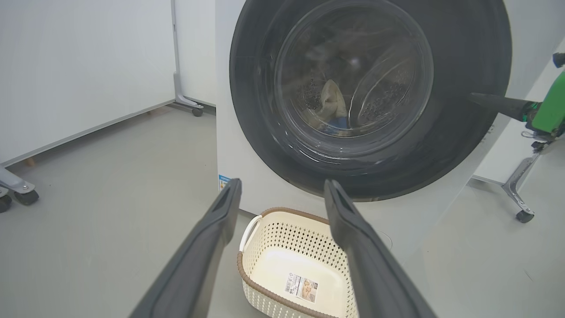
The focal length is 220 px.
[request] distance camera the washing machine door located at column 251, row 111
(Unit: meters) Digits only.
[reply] 0.492
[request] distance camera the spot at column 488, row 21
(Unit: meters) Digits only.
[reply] 0.279
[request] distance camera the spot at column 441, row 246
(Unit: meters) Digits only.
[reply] 0.717
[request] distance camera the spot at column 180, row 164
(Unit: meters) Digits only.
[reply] 0.930
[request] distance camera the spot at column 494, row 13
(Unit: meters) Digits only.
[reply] 0.271
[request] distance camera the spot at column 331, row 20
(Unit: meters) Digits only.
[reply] 0.411
